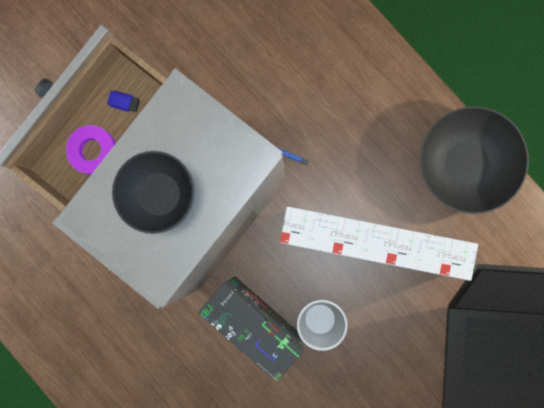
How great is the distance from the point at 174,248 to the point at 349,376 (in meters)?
0.502

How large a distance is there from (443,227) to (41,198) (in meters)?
0.722

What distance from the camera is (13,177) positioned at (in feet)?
4.342

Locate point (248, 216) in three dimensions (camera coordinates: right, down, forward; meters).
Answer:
(-0.036, 0.020, 1.135)

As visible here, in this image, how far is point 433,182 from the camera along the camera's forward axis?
4.197 feet

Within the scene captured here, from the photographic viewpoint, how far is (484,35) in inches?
86.55

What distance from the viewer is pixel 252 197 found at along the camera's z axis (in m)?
0.962

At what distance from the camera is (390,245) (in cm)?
110.2

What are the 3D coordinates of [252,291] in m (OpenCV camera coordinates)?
(-0.035, 0.155, 1.281)

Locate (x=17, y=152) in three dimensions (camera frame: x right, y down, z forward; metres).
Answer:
(-0.341, -0.069, 0.975)

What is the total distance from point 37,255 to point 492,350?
2.702 feet

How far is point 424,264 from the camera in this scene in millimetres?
1098

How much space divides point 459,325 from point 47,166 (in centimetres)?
73.7

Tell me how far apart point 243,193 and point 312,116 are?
0.416 metres

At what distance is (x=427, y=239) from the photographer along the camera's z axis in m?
1.100

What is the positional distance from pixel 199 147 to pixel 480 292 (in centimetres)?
54.2

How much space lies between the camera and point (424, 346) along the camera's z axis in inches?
50.59

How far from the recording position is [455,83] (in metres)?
2.193
